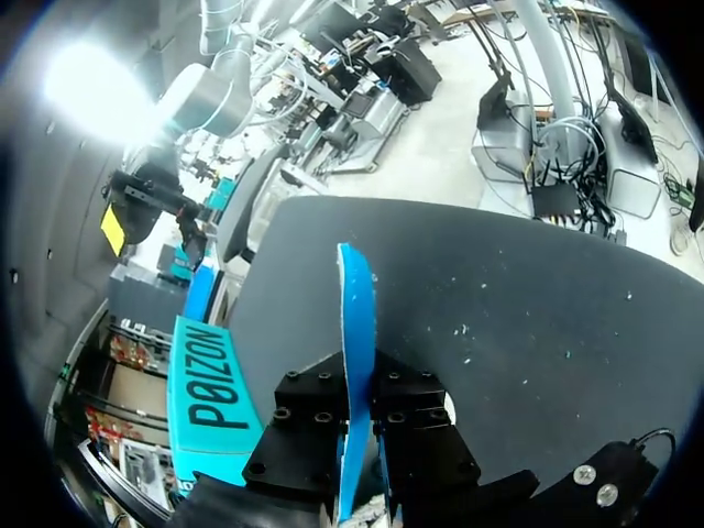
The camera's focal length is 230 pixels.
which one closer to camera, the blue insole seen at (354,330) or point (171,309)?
blue insole seen at (354,330)
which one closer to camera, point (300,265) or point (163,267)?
point (300,265)
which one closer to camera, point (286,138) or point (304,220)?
point (304,220)
